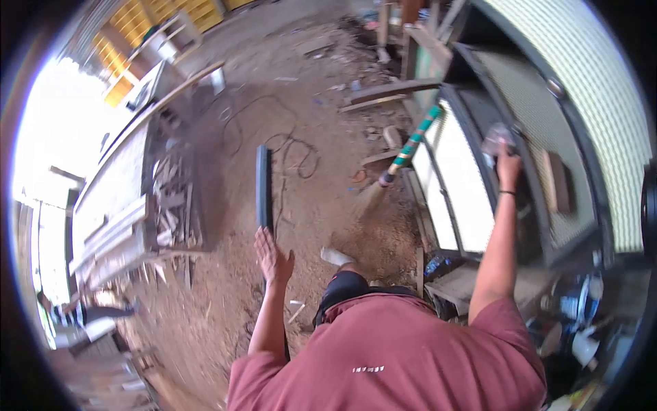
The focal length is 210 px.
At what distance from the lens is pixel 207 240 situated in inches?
59.96

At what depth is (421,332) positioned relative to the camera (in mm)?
261

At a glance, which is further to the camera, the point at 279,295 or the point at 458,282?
the point at 458,282

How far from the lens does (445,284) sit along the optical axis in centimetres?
105.7

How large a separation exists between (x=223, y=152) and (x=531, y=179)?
208.6 centimetres

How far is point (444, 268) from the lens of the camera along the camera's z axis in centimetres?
130.4

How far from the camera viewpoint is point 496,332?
0.701 ft

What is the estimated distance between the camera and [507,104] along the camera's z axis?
302 millimetres

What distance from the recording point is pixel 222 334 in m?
1.352

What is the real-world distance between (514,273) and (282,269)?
62.1 cm

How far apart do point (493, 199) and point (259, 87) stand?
223.8 centimetres

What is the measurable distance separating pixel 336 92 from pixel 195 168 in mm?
1485

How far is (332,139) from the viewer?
5.352ft

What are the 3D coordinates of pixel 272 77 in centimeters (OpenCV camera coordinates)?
(-67.1, -140.1, 180.6)

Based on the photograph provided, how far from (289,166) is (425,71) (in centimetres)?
124.5

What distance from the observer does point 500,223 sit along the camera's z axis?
0.372 metres

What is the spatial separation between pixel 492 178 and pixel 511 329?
39.9 centimetres

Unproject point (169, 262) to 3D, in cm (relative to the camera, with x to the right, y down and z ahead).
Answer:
(-145.0, 43.4, 135.2)

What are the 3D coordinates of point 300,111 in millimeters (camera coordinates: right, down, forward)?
(-320, -890, 1698)
